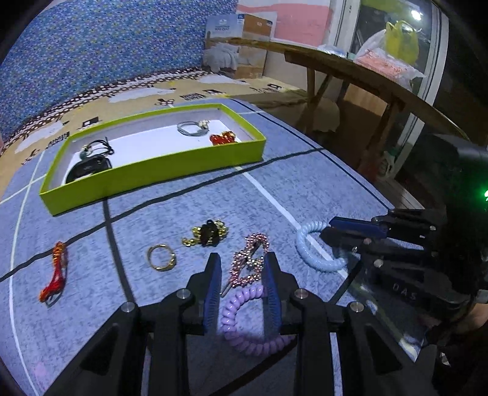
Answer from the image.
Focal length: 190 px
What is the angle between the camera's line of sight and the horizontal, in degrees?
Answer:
44
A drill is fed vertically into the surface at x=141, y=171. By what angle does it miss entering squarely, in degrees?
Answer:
89
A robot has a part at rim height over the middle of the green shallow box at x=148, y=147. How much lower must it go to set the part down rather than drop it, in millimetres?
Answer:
29
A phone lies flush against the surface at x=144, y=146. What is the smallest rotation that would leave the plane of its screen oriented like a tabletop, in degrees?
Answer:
1
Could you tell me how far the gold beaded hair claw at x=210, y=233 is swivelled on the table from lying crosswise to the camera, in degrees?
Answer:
22
